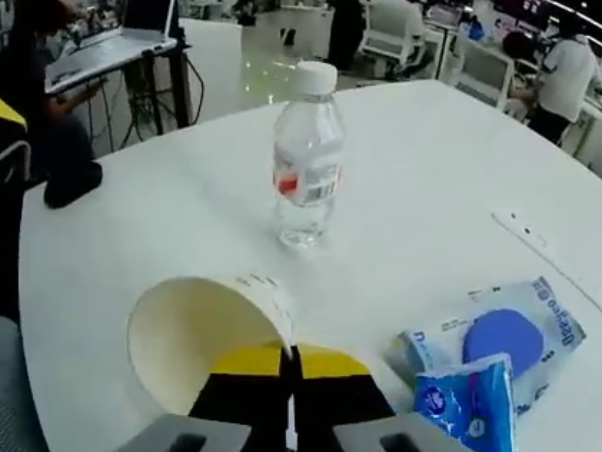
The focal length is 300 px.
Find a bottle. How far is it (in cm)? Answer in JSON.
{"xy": [308, 126], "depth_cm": 22.9}
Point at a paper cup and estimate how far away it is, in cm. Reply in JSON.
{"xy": [190, 319], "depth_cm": 11.5}
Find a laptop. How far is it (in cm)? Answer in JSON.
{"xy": [149, 7], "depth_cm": 48.7}
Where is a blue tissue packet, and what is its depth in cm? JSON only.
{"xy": [466, 398], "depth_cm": 15.6}
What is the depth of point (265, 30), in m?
4.821
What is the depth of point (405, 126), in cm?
56.3
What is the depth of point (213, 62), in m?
1.734
